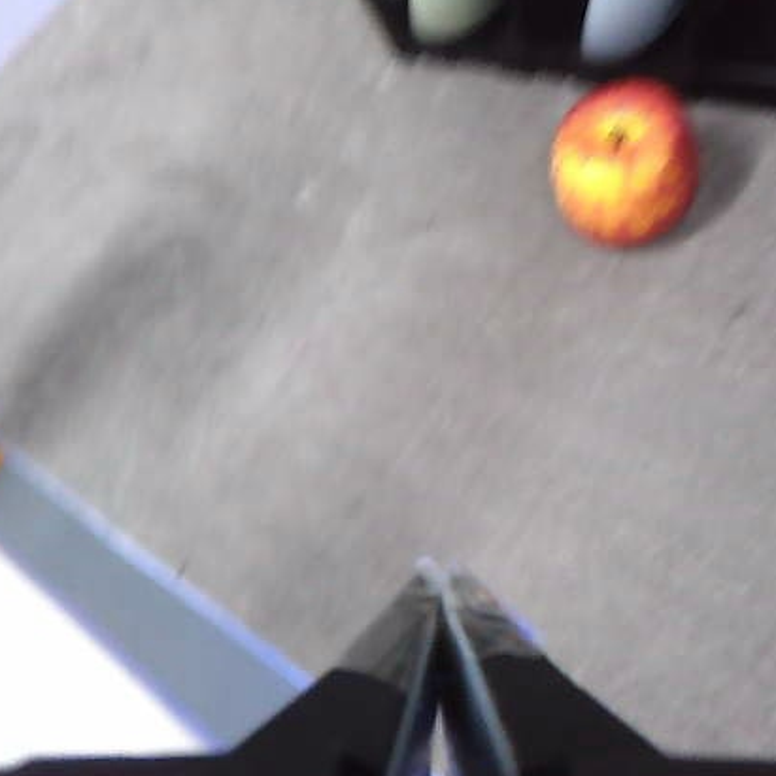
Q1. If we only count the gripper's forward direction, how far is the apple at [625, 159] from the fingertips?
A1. 11.5 in

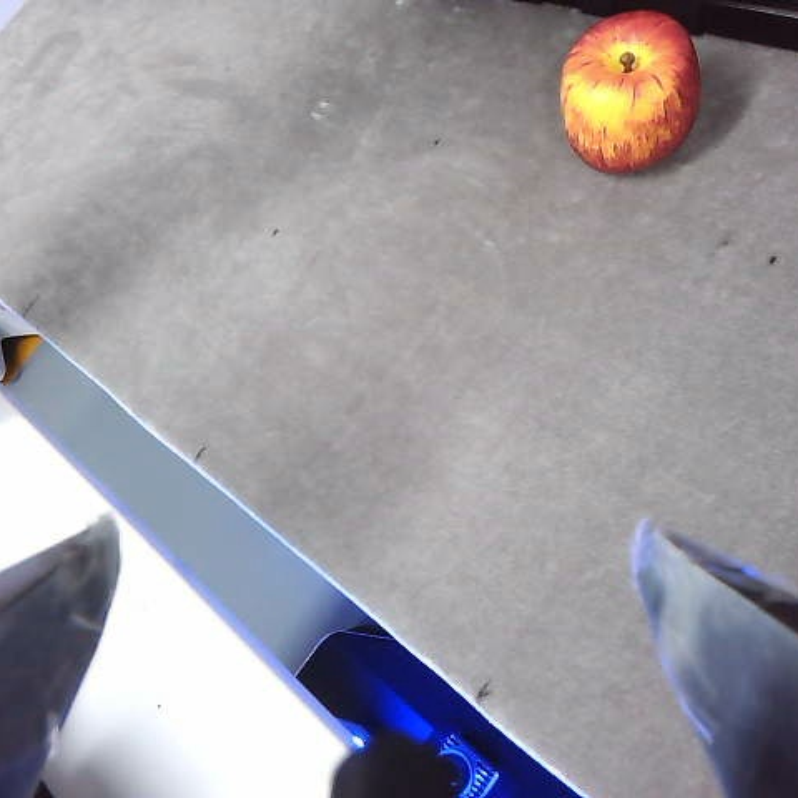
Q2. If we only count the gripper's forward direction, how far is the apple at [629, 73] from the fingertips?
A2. 11.0 in

